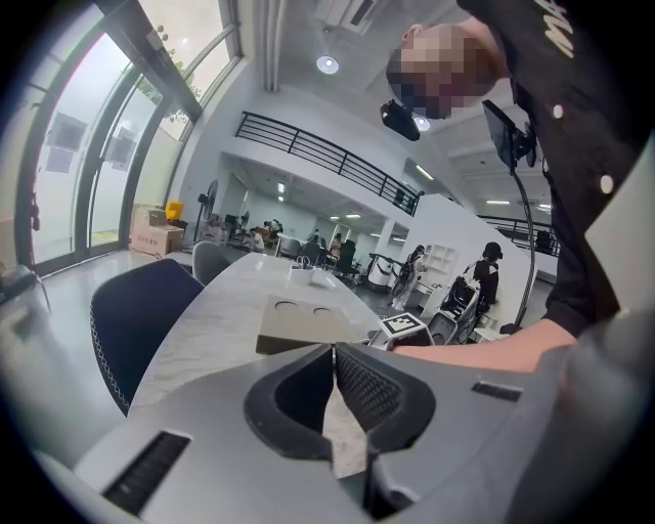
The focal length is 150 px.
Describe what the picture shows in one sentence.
A fisheye view over a dark gripper shows a person with a blurred face leaning over a pale marble-patterned table in a bright, high-ceilinged workspace with large glass doors and a black-railed upper level.
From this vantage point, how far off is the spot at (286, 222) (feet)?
22
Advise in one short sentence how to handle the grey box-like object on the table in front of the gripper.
Grip it gently by its opposite sides and keep it level while lifting.
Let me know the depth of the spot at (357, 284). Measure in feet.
15
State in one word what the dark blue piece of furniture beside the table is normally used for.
Sitting
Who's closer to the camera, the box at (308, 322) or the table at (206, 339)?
table
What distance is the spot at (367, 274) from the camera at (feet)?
15
